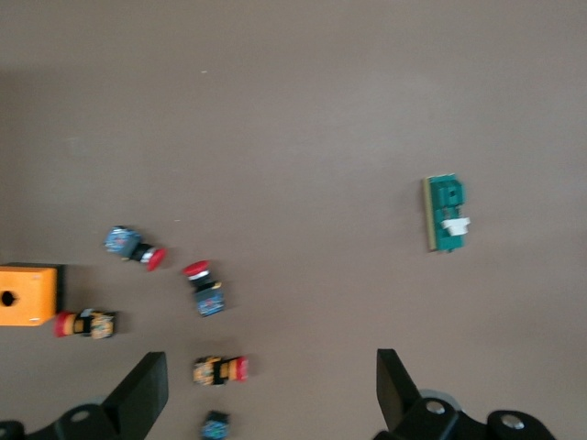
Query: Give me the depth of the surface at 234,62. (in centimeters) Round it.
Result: Approx. 53 cm.
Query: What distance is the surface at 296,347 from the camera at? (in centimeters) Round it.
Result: Approx. 57 cm.
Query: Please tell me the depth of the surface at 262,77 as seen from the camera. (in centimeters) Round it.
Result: Approx. 54 cm.
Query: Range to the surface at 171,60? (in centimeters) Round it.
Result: Approx. 52 cm.
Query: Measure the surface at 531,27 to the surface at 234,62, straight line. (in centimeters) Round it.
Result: Approx. 49 cm.
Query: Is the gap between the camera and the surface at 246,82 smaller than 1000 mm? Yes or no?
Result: Yes.
